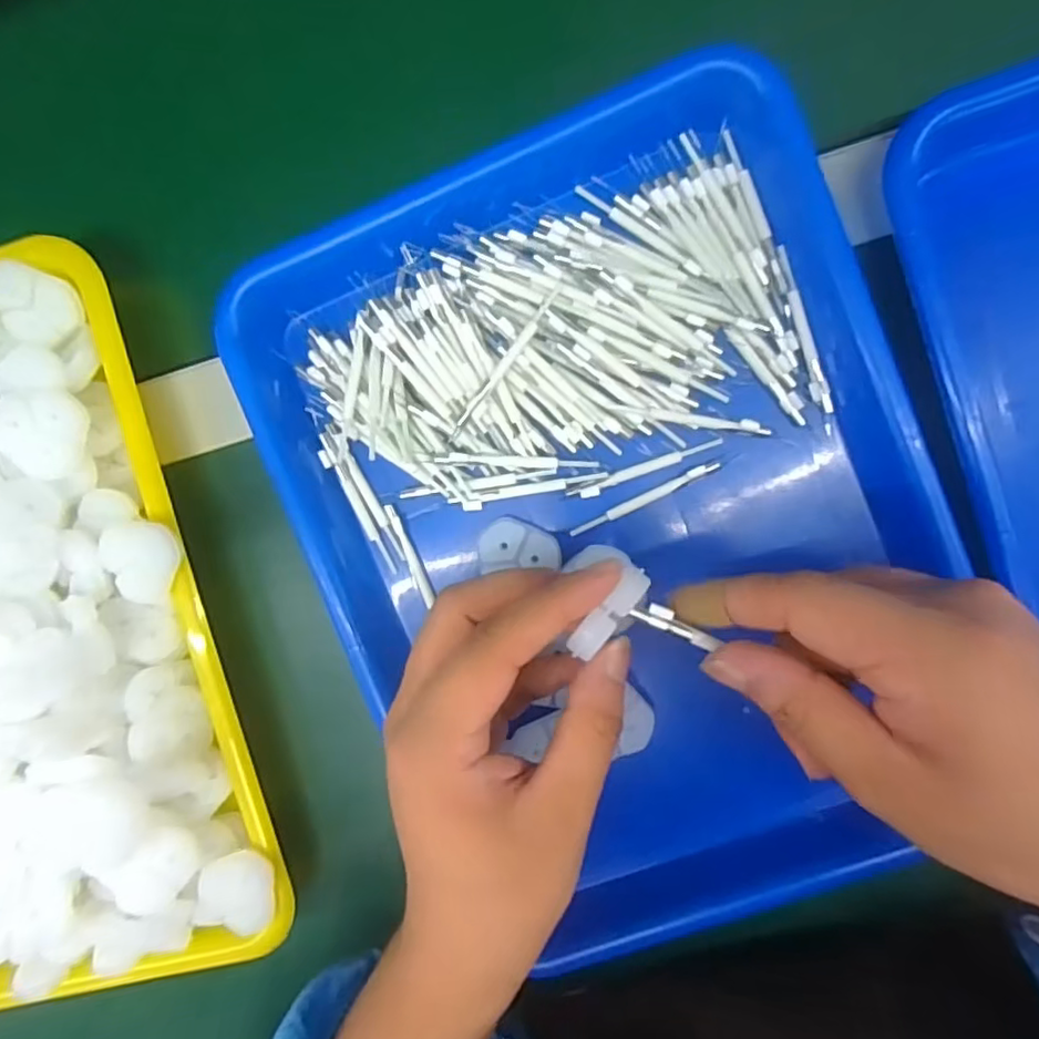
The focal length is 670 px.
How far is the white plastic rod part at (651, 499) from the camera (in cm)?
29.4
